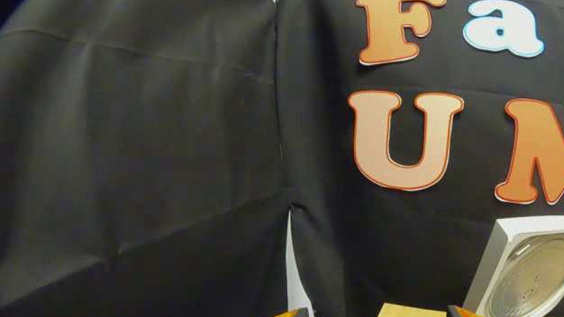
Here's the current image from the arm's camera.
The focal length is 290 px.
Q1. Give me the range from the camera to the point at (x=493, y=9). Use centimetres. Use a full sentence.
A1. The distance from the camera to the point at (x=493, y=9) is 57.5 centimetres.

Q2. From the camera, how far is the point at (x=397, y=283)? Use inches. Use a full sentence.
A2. In camera coordinates, the point at (x=397, y=283) has a depth of 31.3 inches.

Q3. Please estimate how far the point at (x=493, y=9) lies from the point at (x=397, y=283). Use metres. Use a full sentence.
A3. The distance of the point at (x=493, y=9) from the point at (x=397, y=283) is about 1.043 metres.

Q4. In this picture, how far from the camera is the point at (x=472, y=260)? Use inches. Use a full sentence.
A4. The distance between the lens and the point at (x=472, y=260) is 24.6 inches.

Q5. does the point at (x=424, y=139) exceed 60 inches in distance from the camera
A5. Nope

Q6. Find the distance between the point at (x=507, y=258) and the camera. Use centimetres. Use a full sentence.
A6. From the viewpoint of this photo, the point at (x=507, y=258) is 25.9 centimetres away.

